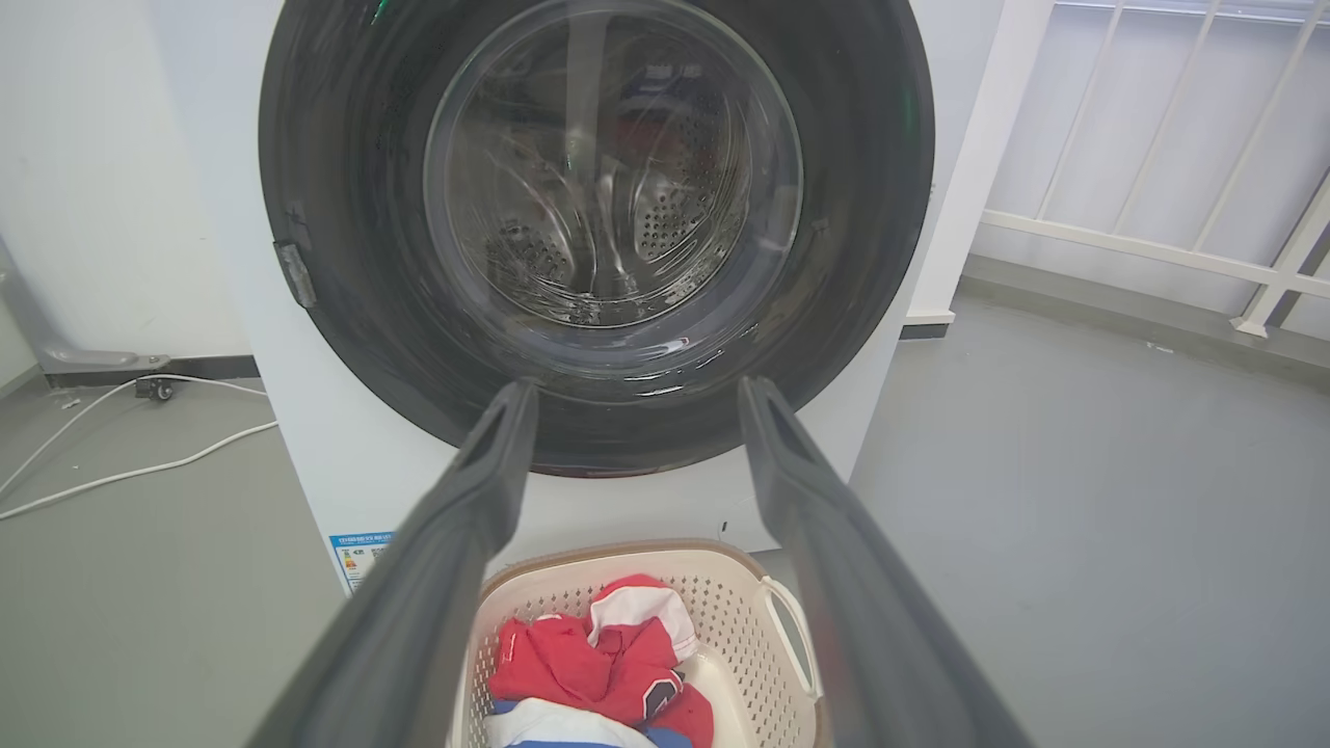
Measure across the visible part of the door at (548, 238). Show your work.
True size ~ 48.3 cm
Edge pixels: (274, 238), (915, 238)
Size in the image = 915 - 274 = 641 px
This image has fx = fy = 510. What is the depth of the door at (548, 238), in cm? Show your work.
Depth = focal length * true size / size in the image = 510 * 48.3 / 641 = 38.4 cm
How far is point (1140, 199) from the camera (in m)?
1.44
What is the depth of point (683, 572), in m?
0.55
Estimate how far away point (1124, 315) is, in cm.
143.9
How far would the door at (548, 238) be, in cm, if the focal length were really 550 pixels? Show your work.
Depth = focal length * true size / size in the image = 550 * 48.3 / 641 = 41.4 cm
